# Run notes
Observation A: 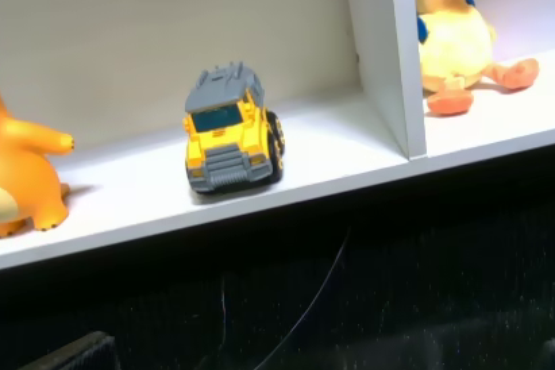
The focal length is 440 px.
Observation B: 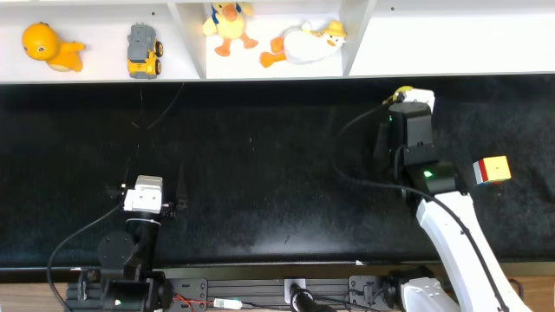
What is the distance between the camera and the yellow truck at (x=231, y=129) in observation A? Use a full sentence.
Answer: From the lens, the yellow truck at (x=231, y=129) in observation A is about 28.9 cm away.
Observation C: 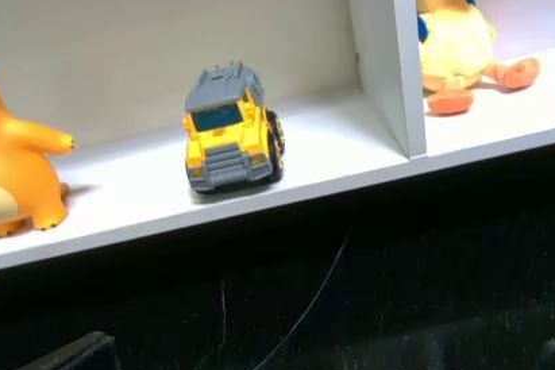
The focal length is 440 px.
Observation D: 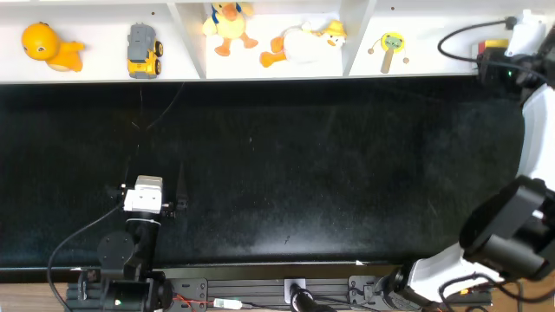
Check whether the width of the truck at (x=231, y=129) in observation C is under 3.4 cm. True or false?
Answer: False.
